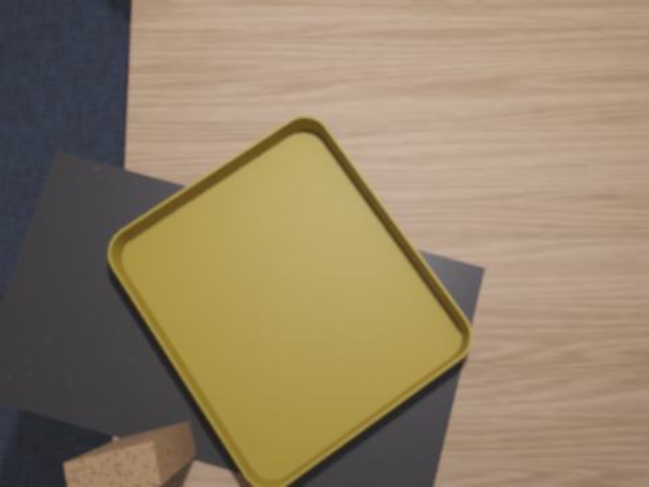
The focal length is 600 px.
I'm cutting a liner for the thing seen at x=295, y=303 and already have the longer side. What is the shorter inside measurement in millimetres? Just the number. 291
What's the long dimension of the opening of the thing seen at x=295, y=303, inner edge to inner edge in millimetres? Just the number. 333
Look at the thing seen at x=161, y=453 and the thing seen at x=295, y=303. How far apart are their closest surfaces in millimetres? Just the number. 28
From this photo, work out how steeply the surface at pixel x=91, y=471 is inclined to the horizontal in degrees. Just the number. 0
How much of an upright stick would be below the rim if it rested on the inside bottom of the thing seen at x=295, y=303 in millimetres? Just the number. 38
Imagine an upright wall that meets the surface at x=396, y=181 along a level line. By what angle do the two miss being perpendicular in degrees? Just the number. 0
